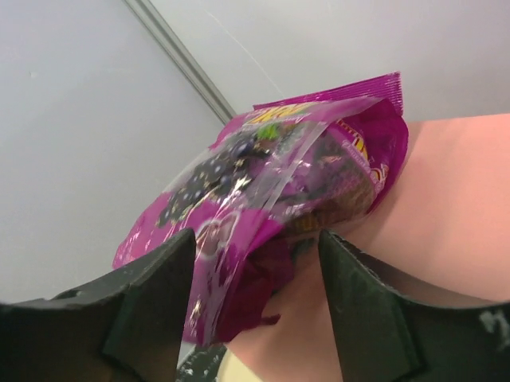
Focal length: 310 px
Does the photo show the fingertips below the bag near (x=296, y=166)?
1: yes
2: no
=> 1
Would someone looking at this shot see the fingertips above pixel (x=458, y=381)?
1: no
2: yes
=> 2
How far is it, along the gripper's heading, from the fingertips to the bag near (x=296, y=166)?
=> 1.4 cm
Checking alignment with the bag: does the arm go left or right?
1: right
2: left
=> 1
